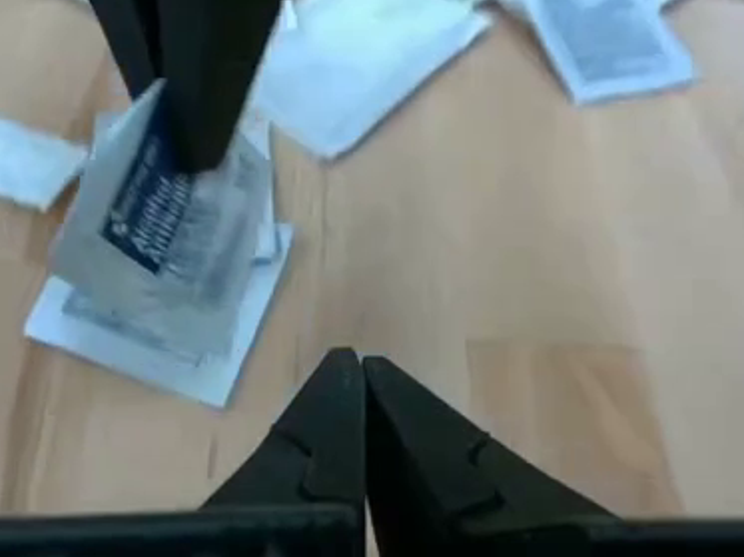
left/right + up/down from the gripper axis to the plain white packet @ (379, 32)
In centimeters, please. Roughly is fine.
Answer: Right by 1 cm, up by 6 cm.
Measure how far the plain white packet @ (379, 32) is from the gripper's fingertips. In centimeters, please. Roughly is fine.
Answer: 14 cm.
